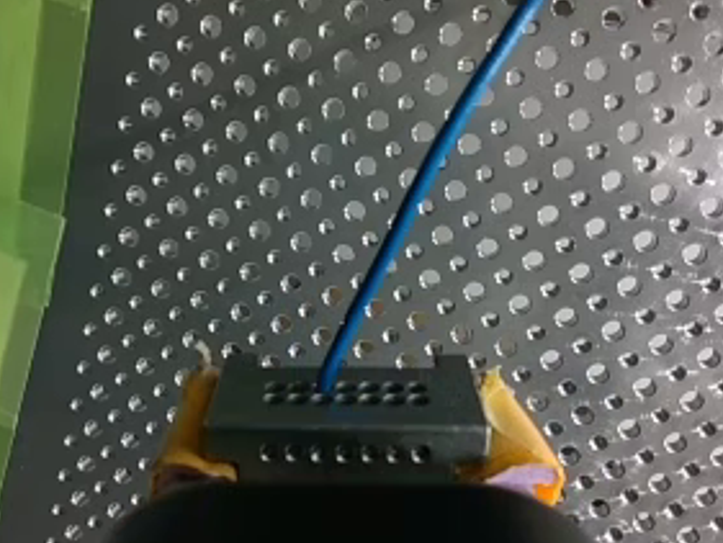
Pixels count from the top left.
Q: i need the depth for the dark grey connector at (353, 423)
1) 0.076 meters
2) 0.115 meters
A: 2
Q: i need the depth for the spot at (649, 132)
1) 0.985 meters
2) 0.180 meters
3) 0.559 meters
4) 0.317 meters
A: 4
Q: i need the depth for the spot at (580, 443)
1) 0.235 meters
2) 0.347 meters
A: 2
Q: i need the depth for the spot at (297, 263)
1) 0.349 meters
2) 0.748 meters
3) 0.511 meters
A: 1
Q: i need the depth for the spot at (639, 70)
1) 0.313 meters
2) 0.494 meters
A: 1
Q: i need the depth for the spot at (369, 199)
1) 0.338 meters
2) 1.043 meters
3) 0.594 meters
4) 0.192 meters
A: 1
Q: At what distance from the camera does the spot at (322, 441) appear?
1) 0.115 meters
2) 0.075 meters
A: 1
